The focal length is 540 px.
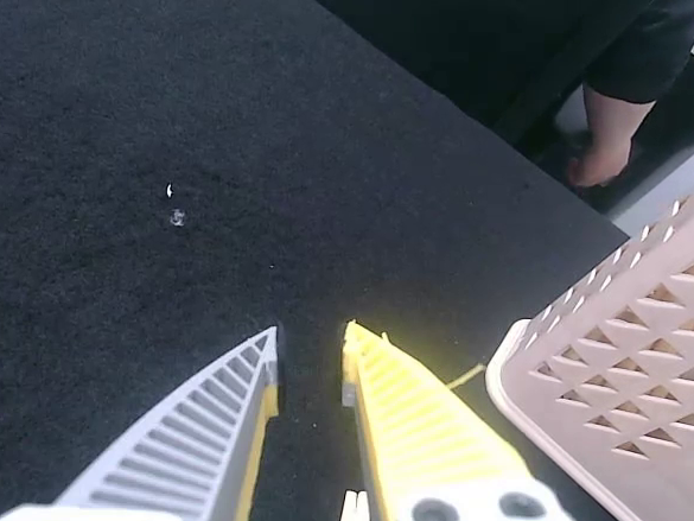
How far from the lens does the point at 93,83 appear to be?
277 millimetres

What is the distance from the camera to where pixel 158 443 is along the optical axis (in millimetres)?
95

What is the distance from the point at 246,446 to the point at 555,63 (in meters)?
0.63

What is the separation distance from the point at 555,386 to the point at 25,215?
9.26 inches

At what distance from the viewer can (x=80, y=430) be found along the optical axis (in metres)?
0.18

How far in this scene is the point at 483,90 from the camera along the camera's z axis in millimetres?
667

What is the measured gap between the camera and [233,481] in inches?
3.75

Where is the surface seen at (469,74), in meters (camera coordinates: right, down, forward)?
(0.148, -0.226, 0.657)

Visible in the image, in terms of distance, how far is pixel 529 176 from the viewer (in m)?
0.42

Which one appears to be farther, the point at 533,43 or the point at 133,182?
the point at 533,43

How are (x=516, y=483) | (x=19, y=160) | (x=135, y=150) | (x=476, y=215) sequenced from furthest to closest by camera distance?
(x=476, y=215) > (x=135, y=150) > (x=19, y=160) > (x=516, y=483)

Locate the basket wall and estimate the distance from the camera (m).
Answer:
(640, 369), 0.215 m

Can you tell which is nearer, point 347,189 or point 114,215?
point 114,215

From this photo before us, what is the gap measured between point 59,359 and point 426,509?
0.16 metres

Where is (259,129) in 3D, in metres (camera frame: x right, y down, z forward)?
(-0.051, -0.076, 0.312)

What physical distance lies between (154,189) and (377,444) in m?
0.20

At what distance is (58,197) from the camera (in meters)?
0.23

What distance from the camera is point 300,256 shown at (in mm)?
267
